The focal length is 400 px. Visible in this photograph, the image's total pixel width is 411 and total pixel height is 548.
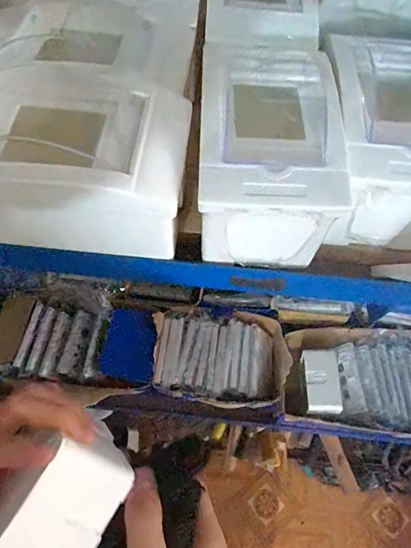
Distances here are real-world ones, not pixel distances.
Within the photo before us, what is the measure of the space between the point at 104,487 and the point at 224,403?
0.429 m

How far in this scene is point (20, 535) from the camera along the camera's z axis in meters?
0.212

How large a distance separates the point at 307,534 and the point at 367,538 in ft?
0.616

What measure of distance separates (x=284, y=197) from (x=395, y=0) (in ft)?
0.643

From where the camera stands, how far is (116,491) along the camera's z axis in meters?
0.235

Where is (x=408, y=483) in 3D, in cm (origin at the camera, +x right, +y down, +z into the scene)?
(60.5, 62.5, 117.8)

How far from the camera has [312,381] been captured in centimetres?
64.3

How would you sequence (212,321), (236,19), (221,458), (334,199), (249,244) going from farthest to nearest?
(221,458) > (212,321) > (236,19) > (249,244) > (334,199)

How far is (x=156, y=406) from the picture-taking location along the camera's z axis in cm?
65.0

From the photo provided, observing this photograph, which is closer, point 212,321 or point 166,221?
point 166,221

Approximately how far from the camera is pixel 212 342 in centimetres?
70.2

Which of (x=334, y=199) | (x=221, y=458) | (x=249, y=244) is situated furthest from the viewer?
(x=221, y=458)

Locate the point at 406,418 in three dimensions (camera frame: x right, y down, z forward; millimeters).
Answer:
(327, 236, 645)

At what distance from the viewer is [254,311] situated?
0.732 m

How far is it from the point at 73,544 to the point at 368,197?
0.251 meters

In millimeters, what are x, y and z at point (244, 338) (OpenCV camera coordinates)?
(70, 115, 712)

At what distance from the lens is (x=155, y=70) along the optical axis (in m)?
0.217

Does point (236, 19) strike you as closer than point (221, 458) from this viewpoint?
Yes

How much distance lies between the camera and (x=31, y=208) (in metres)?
0.194

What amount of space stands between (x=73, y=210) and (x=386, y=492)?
1407 millimetres

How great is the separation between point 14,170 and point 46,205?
0.069 ft

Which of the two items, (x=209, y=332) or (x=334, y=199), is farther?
(x=209, y=332)

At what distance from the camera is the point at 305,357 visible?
0.675 metres
